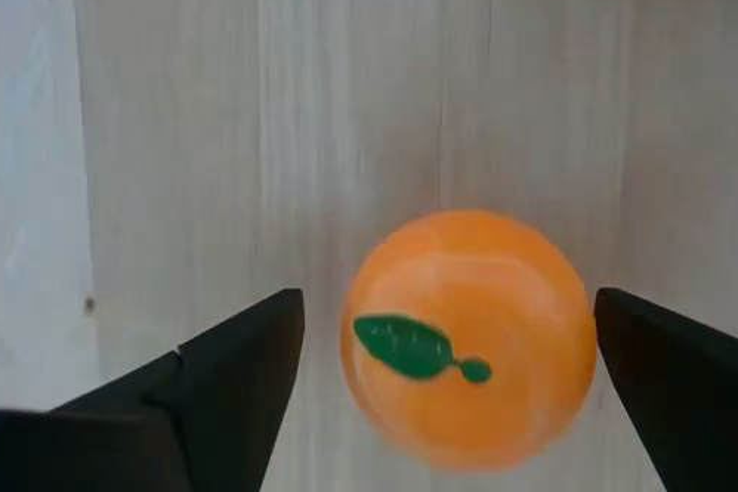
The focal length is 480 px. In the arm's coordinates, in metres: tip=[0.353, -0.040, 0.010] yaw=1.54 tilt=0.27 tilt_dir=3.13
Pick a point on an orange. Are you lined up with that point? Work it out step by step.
Orange: at (471, 352)
Going straight down, the gripper lands at: (454, 313)
Offset right in the image ≈ 0.001 m
Offset up in the image ≈ 0.000 m
Image right, in the arm's axes = (cos(yaw), sin(yaw)) = (cos(1.54), sin(1.54)) = (0.031, 1.000)
Image up, in the arm's axes = (-sin(yaw), cos(yaw)) = (-1.000, 0.031)
Move = offset right * image right + offset up * image up = 0.001 * (0.031, 1.000) + 0.000 * (-1.000, 0.031) = (0.000, 0.001) m
New position = tip + move = (0.353, -0.040) + (0.000, 0.001) = (0.353, -0.039) m
Length of the move = sqrt(0.000^2 + 0.001^2) = 0.001 m
Lined up (within 0.02 m)? 0.001 < 0.02, so yes
